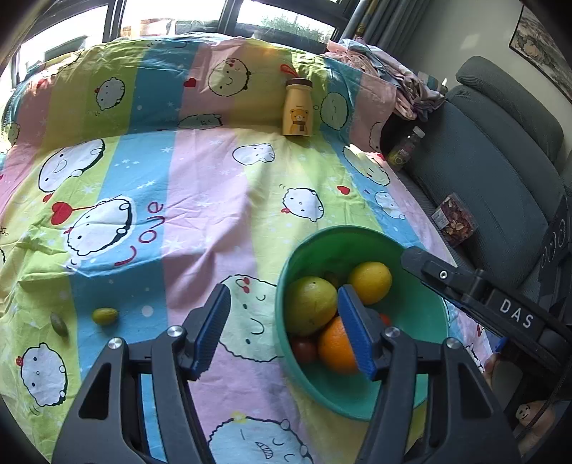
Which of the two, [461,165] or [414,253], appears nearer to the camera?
[414,253]

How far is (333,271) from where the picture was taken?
274mm

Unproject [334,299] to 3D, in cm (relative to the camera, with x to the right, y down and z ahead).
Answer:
(4.7, 6.5, 20.4)

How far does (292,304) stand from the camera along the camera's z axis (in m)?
0.20

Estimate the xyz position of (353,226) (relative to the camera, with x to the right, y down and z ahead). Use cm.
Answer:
(7.3, -0.8, 23.6)

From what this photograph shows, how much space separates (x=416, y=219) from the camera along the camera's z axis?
473 mm

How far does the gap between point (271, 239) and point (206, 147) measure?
0.679 feet

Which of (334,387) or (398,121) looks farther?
(398,121)

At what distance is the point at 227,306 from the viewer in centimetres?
11.0

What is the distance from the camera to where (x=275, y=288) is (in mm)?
239

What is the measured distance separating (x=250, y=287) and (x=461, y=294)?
194mm

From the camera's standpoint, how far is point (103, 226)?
200 millimetres

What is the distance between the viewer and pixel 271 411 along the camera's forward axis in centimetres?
13.6

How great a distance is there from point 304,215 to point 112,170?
0.33 meters

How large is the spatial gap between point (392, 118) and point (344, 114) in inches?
8.11

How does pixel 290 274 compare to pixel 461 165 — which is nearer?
pixel 290 274

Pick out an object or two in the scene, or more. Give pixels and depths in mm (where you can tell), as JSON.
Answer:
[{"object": "striped cartoon cloth", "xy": [200, 186], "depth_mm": 290}, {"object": "yellow bear bottle", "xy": [297, 107], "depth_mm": 418}, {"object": "grey sofa", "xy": [501, 171]}, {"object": "drink bottle", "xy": [404, 150], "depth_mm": 580}, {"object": "green bowl", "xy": [422, 311], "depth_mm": 226}]

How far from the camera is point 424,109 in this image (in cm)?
53.6
